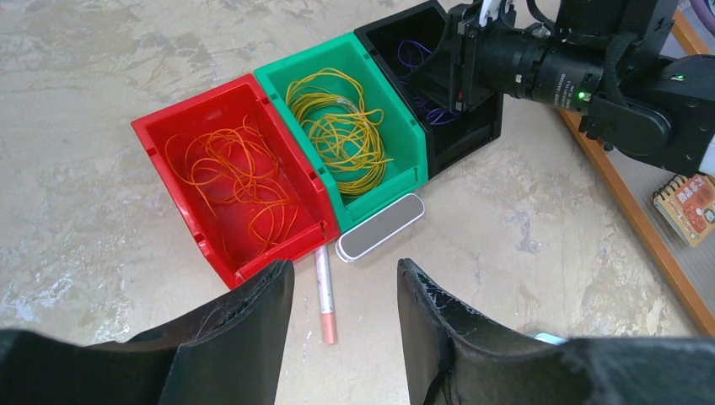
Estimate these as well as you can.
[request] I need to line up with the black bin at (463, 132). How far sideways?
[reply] Right 13.6 cm
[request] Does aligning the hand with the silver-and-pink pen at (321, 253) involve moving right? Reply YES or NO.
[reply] NO
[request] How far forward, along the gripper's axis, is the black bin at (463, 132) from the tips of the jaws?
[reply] 29.8 cm
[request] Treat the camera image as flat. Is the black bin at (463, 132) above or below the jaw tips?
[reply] Above
